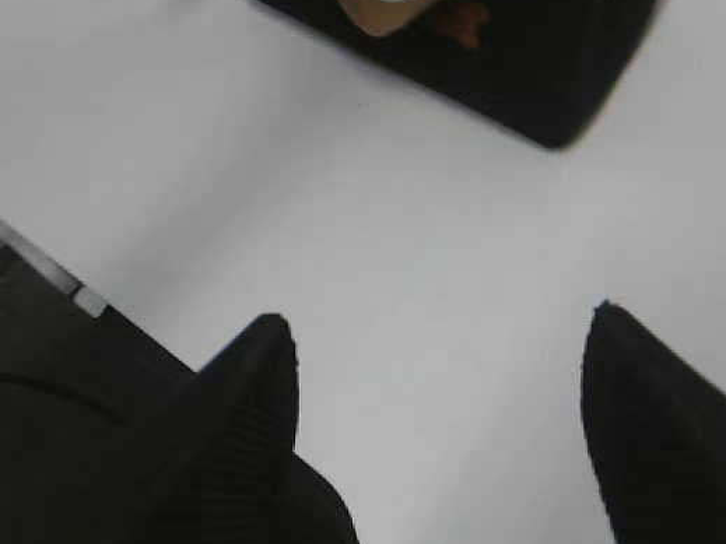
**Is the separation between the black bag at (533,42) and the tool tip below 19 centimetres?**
No.

